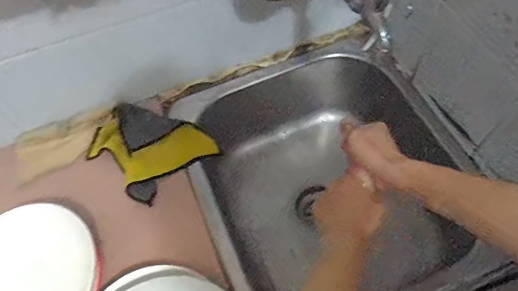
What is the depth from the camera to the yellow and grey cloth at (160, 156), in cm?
58.8
